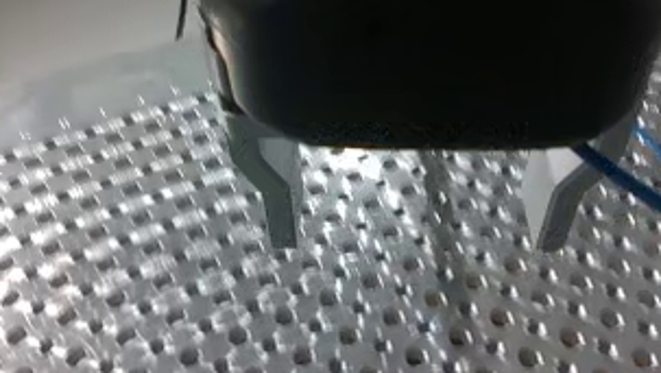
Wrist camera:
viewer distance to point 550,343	26.2 cm
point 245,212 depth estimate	31.7 cm
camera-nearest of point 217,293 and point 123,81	point 217,293
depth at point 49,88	38.6 cm
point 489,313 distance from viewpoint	27.3 cm
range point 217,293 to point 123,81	16.0 cm
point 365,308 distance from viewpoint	27.9 cm
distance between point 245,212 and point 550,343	14.9 cm
